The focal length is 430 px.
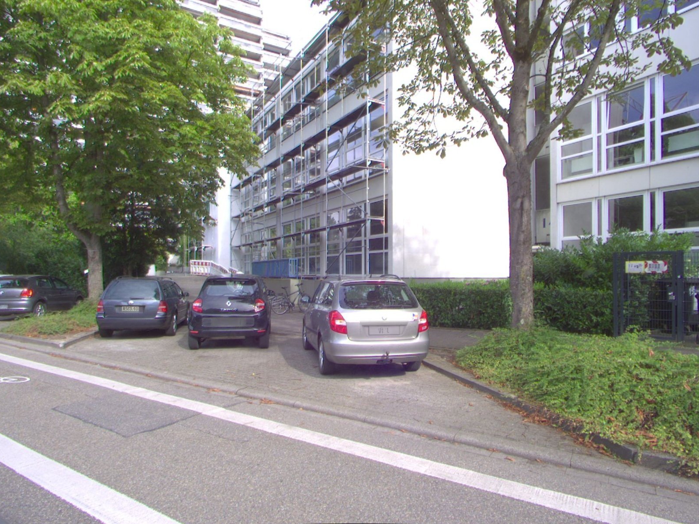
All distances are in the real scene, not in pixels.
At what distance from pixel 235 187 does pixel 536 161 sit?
2657cm

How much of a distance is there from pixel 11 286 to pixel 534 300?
15530 mm

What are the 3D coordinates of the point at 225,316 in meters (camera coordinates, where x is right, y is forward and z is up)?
(-2.51, 8.72, -1.06)

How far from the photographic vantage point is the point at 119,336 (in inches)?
418

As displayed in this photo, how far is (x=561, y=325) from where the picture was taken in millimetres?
10119

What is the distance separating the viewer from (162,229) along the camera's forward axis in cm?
2010

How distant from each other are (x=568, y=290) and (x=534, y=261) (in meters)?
4.51

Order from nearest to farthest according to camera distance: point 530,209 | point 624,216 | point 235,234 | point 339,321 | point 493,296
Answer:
point 339,321
point 530,209
point 493,296
point 624,216
point 235,234

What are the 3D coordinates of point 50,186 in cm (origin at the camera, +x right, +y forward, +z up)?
(-927, 1349, 226)

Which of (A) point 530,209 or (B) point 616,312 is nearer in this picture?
(A) point 530,209

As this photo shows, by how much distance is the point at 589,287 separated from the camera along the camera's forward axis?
34.8 ft

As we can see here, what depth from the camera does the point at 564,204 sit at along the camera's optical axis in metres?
17.2

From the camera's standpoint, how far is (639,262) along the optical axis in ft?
31.3

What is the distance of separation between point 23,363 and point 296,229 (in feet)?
53.4

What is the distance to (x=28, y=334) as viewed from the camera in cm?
1003

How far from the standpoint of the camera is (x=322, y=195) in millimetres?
20085

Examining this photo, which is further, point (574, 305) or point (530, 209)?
point (574, 305)

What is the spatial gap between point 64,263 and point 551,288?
24.8 meters

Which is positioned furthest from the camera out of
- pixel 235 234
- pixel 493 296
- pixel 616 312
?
pixel 235 234

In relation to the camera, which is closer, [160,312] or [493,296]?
[160,312]

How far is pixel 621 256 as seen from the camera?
10.1m

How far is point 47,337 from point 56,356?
193 centimetres

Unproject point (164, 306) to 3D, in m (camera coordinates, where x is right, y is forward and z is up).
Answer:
(-4.43, 10.30, -1.02)
